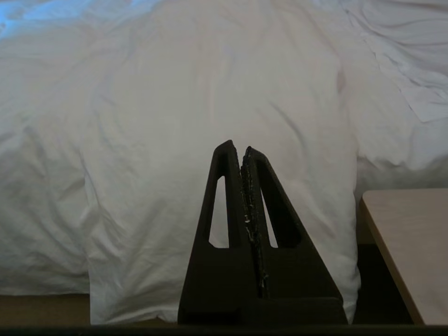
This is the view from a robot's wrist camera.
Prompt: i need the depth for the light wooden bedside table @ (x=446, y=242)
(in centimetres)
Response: 39.5 cm

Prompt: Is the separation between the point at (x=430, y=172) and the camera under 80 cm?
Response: yes

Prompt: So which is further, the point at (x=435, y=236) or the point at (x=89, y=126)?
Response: the point at (x=89, y=126)

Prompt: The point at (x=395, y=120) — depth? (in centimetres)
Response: 50.8 cm

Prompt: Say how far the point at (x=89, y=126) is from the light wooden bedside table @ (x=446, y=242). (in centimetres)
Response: 53.9 cm

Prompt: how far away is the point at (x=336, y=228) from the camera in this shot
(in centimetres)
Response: 45.3 cm

